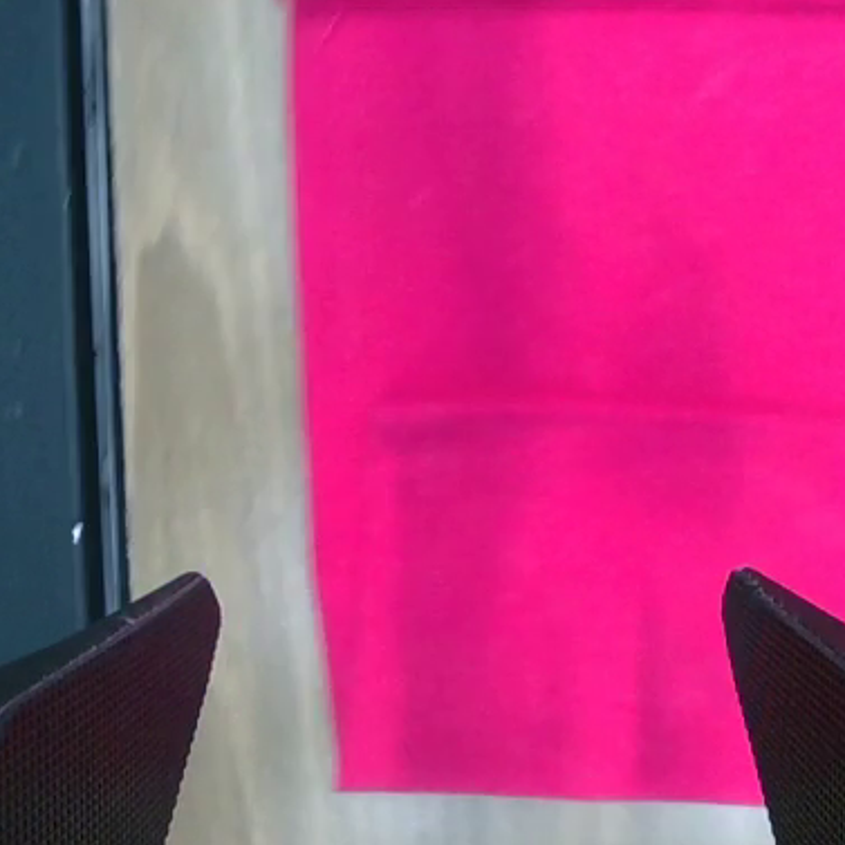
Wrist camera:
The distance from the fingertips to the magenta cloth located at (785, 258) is 12 cm.
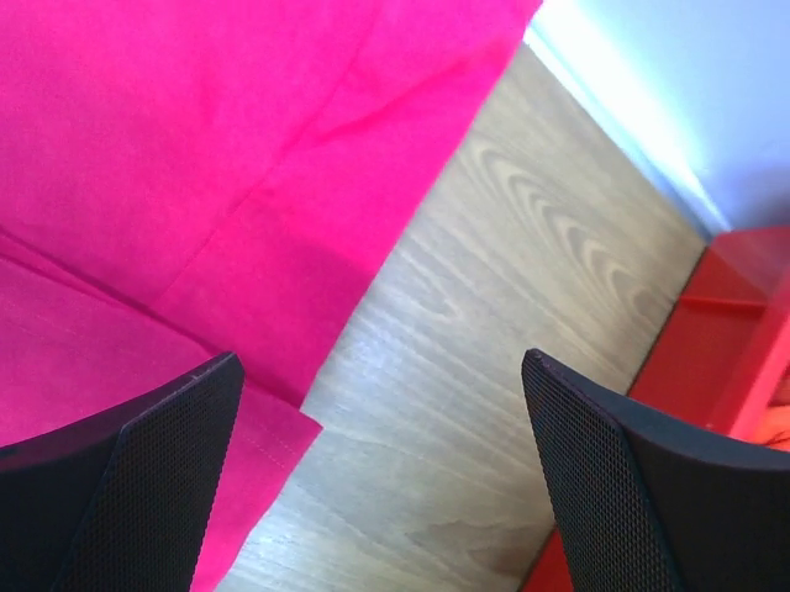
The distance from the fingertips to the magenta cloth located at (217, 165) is 10 cm.
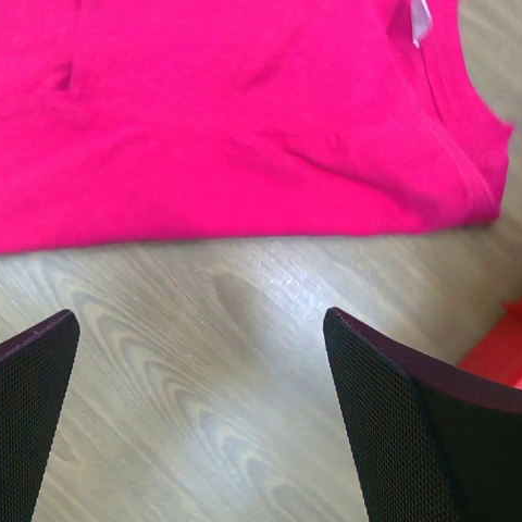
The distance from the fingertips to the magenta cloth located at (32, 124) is 19 cm.
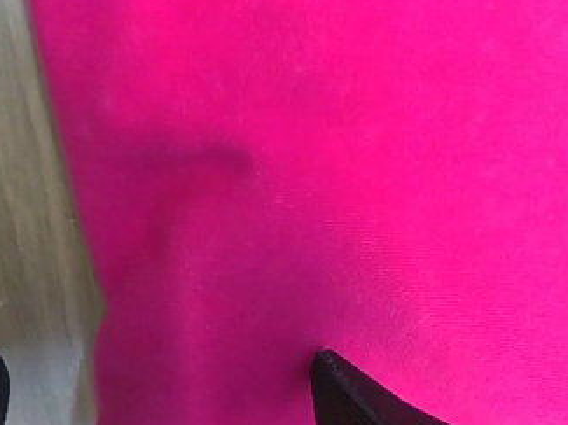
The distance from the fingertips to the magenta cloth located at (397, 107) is 8 cm.
